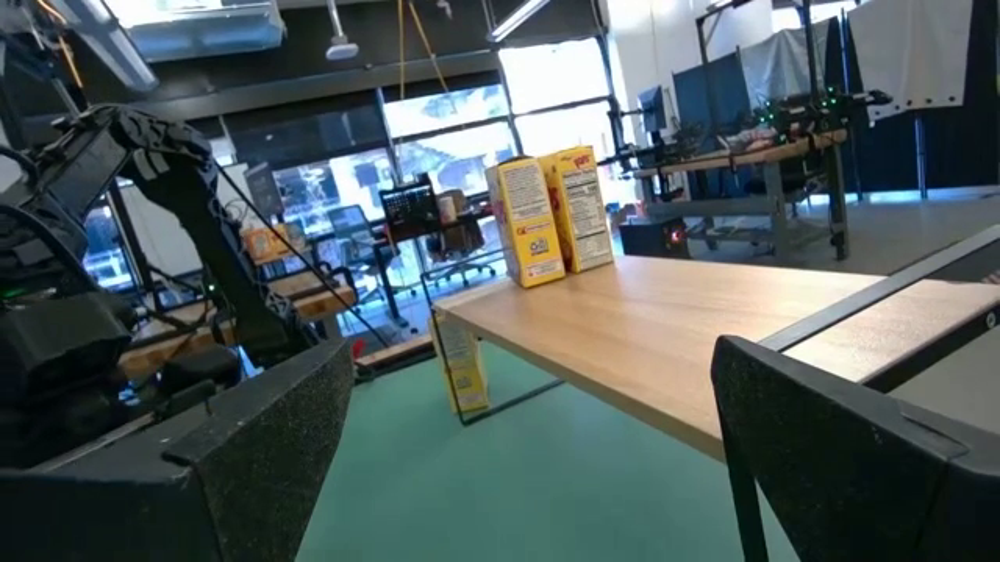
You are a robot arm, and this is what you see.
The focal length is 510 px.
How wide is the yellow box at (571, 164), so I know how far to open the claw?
Approximately 51 mm.
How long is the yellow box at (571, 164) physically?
Approximately 120 mm.
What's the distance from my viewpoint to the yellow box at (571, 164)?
Approximately 502 mm.
